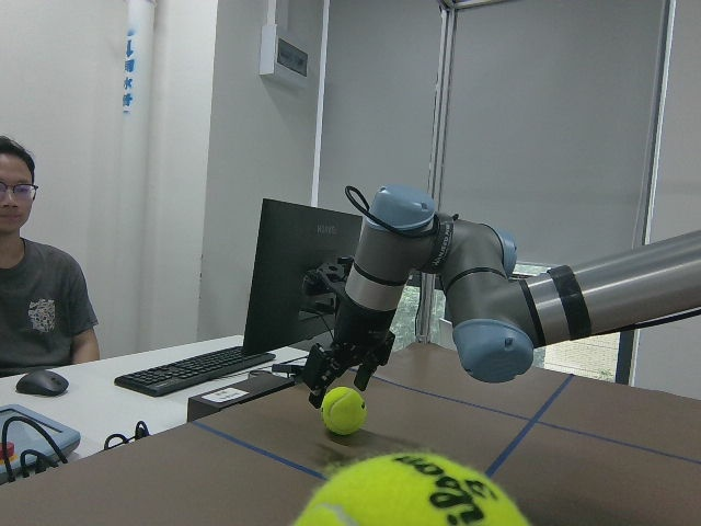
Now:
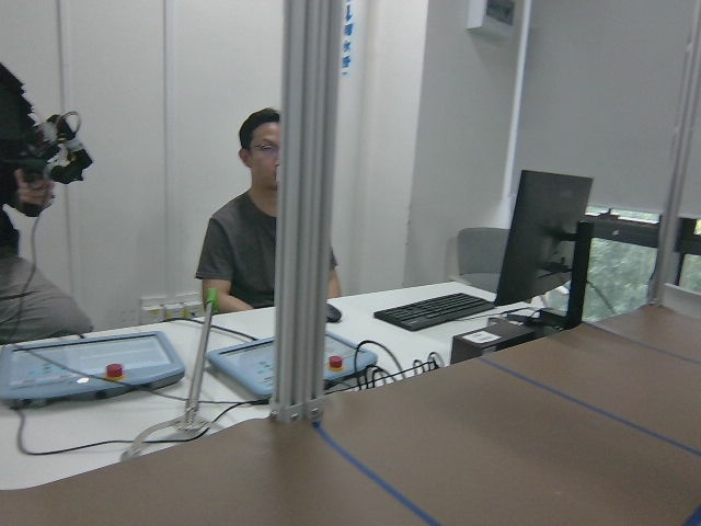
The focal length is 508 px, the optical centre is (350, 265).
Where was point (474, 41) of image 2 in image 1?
[268, 88]
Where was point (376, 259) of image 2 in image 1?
[168, 315]
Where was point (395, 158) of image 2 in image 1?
[185, 204]
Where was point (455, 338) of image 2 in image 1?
[191, 399]
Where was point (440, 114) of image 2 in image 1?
[234, 160]
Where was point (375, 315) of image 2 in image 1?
[116, 381]
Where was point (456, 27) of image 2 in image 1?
[248, 72]
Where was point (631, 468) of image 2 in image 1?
out of view
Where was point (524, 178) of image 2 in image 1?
[267, 208]
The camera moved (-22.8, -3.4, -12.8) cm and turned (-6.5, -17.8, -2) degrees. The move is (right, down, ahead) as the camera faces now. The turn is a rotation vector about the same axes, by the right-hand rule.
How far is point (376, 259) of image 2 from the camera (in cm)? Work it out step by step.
In image 1: (168, 315)
Lens distortion: small
Corrected for the turn = (168, 315) rotated by (6.5, 17.8, 2) degrees = (333, 252)
Shift in x = 333 - 376 = -43 px
Pixels from centre = 333 - 350 = -17 px
Depth = (focal length · move right - pixels from centre · move ahead) / shift = (508 · (-22.8) - (-17) · (-12.8)) / (-43) = (-11582.4 - 217.6) / (-43) = -11800 / (-43) = 274.4 cm
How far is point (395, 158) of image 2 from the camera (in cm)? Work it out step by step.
In image 1: (185, 204)
Lens distortion: small
Corrected for the turn = (185, 204) rotated by (6.5, 17.8, 2) degrees = (350, 146)
Shift in x = 350 - 395 = -45 px
Pixels from centre = 350 - 350 = 0 px
Depth = (focal length · move right - pixels from centre · move ahead) / shift = (508 · (-22.8) - 0 · (-12.8)) / (-45) = (-11582.4 - 0) / (-45) = -11582.4 / (-45) = 257.4 cm
